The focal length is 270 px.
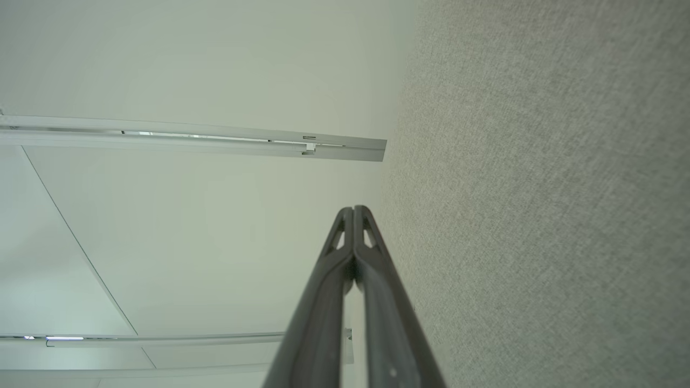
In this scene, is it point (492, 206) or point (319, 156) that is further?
point (319, 156)

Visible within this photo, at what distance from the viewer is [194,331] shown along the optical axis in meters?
1.167

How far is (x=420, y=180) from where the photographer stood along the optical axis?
28.8cm

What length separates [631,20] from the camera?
103mm

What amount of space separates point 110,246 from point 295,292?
660mm

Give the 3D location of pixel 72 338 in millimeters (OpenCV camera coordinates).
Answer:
(-1169, 632, 1081)

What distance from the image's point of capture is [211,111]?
0.659 metres

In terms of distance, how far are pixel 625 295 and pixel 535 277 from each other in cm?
4.3

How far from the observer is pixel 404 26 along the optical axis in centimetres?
60.4

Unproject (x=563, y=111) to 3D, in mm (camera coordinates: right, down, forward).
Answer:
(114, -42, 134)

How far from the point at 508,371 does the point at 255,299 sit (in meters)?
1.106

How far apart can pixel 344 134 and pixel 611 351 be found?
0.681m

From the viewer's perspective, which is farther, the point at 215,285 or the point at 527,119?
the point at 215,285

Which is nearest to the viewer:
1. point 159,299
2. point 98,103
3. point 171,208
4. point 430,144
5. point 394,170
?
point 430,144

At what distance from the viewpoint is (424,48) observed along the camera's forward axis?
0.305 meters

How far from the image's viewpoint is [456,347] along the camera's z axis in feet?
0.697

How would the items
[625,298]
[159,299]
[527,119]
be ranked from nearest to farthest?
[625,298] < [527,119] < [159,299]

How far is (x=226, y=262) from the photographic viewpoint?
953mm

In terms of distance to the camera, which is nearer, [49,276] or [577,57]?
[577,57]

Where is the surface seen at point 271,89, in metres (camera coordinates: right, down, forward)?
(-0.175, -0.251, 0.649)

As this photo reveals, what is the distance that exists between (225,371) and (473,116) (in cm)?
144.6

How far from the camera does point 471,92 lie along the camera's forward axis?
20.8 cm

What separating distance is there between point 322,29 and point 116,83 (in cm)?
48.4
